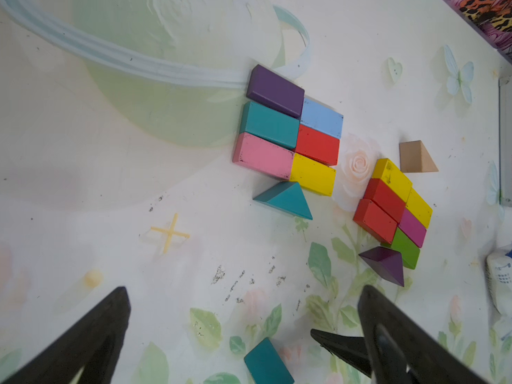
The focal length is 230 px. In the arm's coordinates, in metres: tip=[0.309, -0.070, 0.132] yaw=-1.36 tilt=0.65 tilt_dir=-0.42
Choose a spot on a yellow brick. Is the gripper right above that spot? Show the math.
Yellow brick: at (315, 176)
Spot straight below the gripper: (189, 234)
Gap right in the picture ~ 0.134 m
Gap up in the picture ~ 0.049 m
Picture right, in the arm's axes = (cos(yaw), sin(yaw)) = (cos(-1.36), sin(-1.36)) = (0.209, -0.978)
Picture up, in the arm's axes = (-sin(yaw), cos(yaw)) = (0.978, 0.209)
Move = gap right * picture right + gap up * picture up = 0.134 * (0.209, -0.978) + 0.049 * (0.978, 0.209) = (0.076, -0.121) m
New position = tip + move = (0.309, -0.070) + (0.076, -0.121) = (0.385, -0.191) m
Length of the move = sqrt(0.076**2 + (-0.121)**2) = 0.143 m
Lined up (within 0.02 m)? 0.143 >= 0.02, so no
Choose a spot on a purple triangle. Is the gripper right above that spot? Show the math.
Purple triangle: at (383, 258)
Spot straight below the gripper: (189, 234)
Gap right in the picture ~ 0.227 m
Gap up in the picture ~ -0.043 m
Picture right, in the arm's axes = (cos(yaw), sin(yaw)) = (cos(-1.36), sin(-1.36)) = (0.209, -0.978)
Picture up, in the arm's axes = (-sin(yaw), cos(yaw)) = (0.978, 0.209)
Move = gap right * picture right + gap up * picture up = 0.227 * (0.209, -0.978) + (-0.043) * (0.978, 0.209) = (0.005, -0.231) m
New position = tip + move = (0.309, -0.070) + (0.005, -0.231) = (0.314, -0.301) m
Length of the move = sqrt(0.005**2 + (-0.231)**2) = 0.231 m
Lined up (within 0.02 m)? 0.231 >= 0.02, so no
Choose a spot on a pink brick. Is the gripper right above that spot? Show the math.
Pink brick: at (260, 155)
Spot straight below the gripper: (189, 234)
Gap right in the picture ~ 0.066 m
Gap up in the picture ~ 0.068 m
Picture right, in the arm's axes = (cos(yaw), sin(yaw)) = (cos(-1.36), sin(-1.36)) = (0.209, -0.978)
Picture up, in the arm's axes = (-sin(yaw), cos(yaw)) = (0.978, 0.209)
Move = gap right * picture right + gap up * picture up = 0.066 * (0.209, -0.978) + 0.068 * (0.978, 0.209) = (0.080, -0.050) m
New position = tip + move = (0.309, -0.070) + (0.080, -0.050) = (0.389, -0.120) m
Length of the move = sqrt(0.080**2 + (-0.050)**2) = 0.094 m
Lined up (within 0.02 m)? 0.094 >= 0.02, so no
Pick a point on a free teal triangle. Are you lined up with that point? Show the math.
Free teal triangle: at (285, 197)
Spot straight below the gripper: (189, 234)
Gap right in the picture ~ 0.085 m
Gap up in the picture ~ 0.030 m
Picture right, in the arm's axes = (cos(yaw), sin(yaw)) = (cos(-1.36), sin(-1.36)) = (0.209, -0.978)
Picture up, in the arm's axes = (-sin(yaw), cos(yaw)) = (0.978, 0.209)
Move = gap right * picture right + gap up * picture up = 0.085 * (0.209, -0.978) + 0.030 * (0.978, 0.209) = (0.047, -0.077) m
New position = tip + move = (0.309, -0.070) + (0.047, -0.077) = (0.356, -0.147) m
Length of the move = sqrt(0.047**2 + (-0.077)**2) = 0.090 m
Lined up (within 0.02 m)? 0.090 >= 0.02, so no
